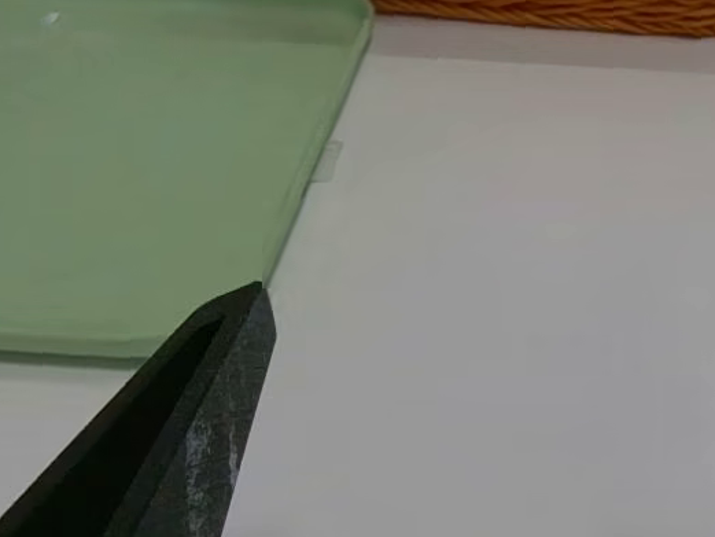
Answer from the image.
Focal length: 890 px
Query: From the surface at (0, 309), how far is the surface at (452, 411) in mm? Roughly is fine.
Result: 148 mm.
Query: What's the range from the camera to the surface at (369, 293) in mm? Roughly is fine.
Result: 298 mm.
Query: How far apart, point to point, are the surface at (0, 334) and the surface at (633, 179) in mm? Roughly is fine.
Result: 226 mm.
